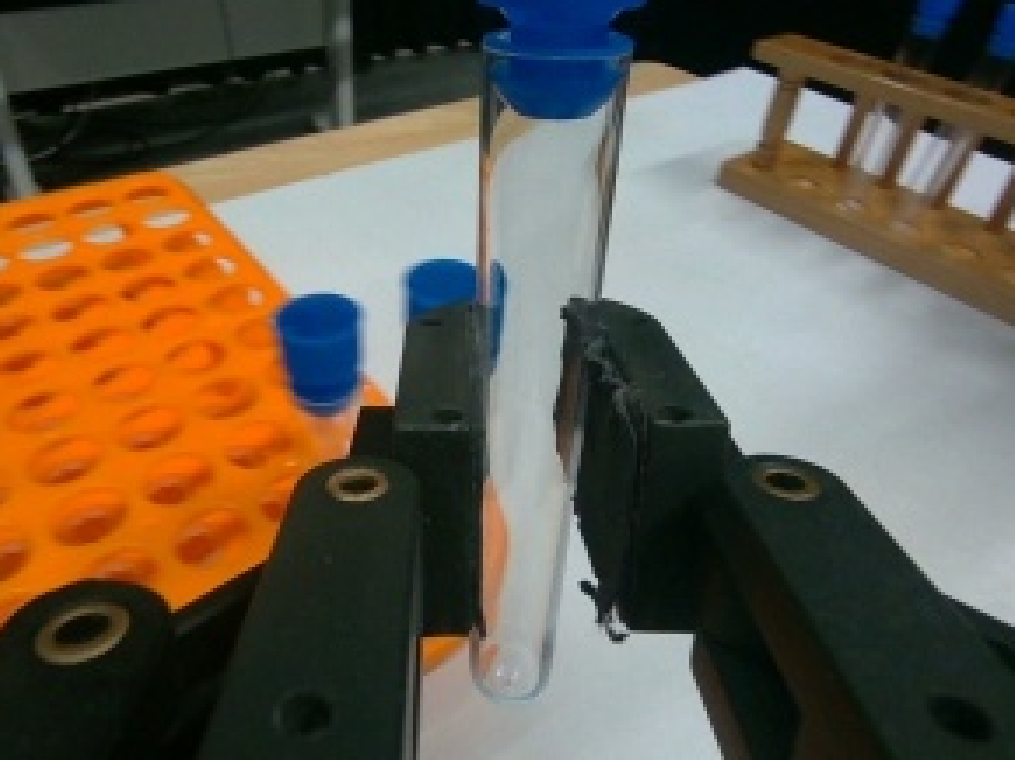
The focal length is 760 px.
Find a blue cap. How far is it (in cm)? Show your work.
Position in the image: (316, 320)
Edges: (318, 295), (318, 411)
Apparent size = 411 − 295 = 116 px
Physical size ≈ 2.2 cm
Depth = focal length × physical size ÷ apparent size = 760 × 2.2 ÷ 116 = 14.4 cm
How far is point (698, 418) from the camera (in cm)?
7.2
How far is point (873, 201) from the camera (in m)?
0.421
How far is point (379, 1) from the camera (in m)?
2.292
